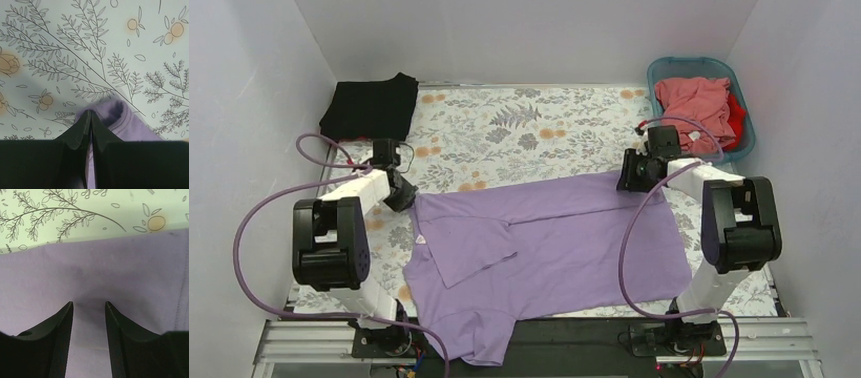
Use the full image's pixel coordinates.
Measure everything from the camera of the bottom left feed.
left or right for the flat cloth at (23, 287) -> left
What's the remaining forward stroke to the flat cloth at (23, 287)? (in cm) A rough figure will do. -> 3
